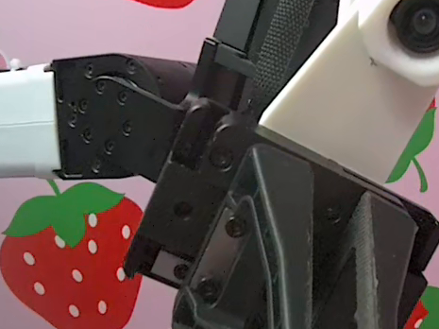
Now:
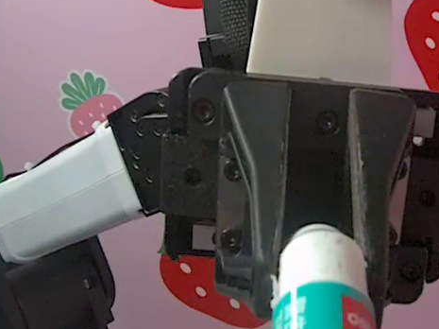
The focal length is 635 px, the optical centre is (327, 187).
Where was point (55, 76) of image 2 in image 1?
out of view
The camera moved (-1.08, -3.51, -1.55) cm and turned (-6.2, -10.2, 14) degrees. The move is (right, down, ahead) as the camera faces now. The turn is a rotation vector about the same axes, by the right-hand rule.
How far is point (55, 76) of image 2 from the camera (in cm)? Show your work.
Same point in image 1: out of view, so can't triangulate
Estimated depth ≈ 71.7 cm
